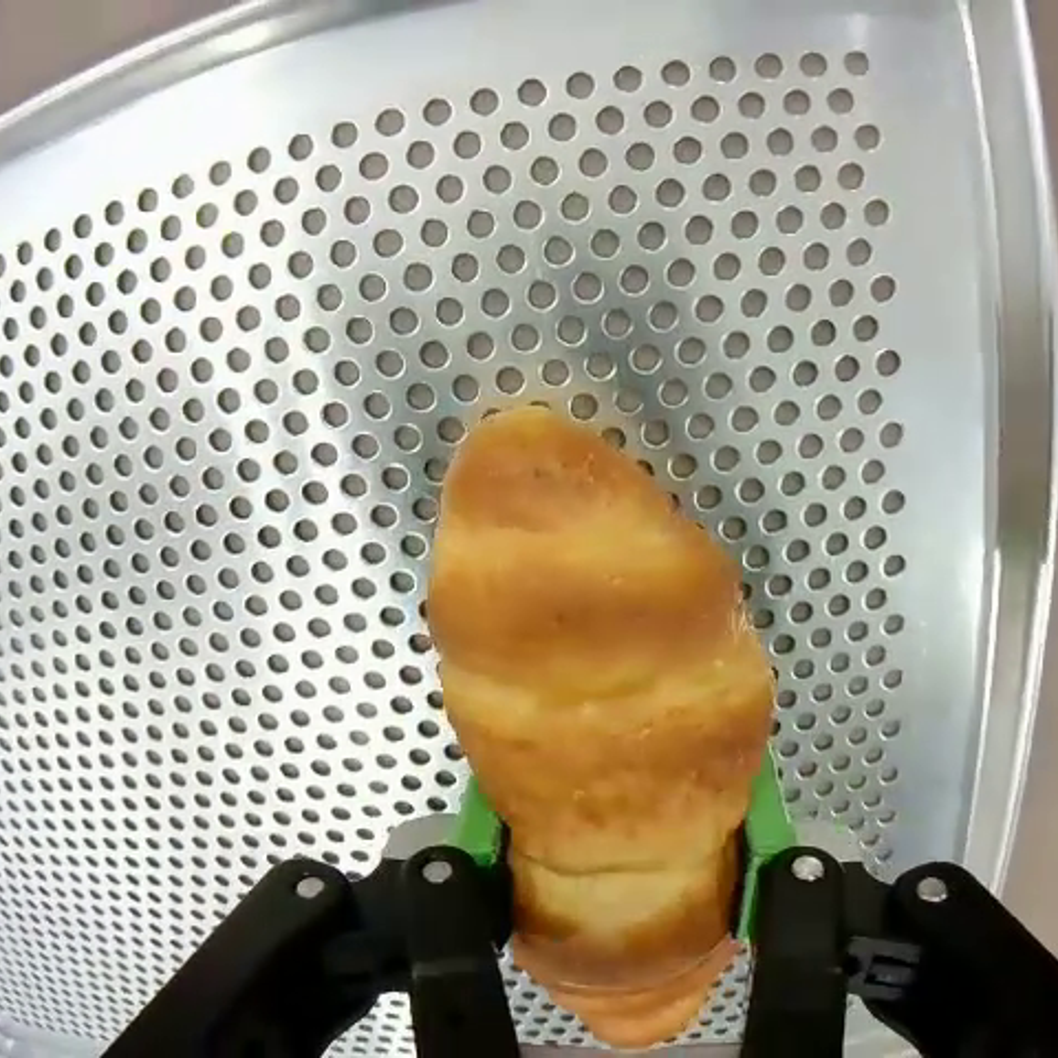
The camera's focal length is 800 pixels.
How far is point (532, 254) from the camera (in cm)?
12.9
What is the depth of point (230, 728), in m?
0.163
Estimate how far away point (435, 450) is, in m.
0.142
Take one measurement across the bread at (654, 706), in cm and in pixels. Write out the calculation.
Real size ≈ 4.6 cm
Endpoints: (469, 759), (770, 674)
Size in the image = √((770 − 469)² + (759 − 674)²) = 313 px
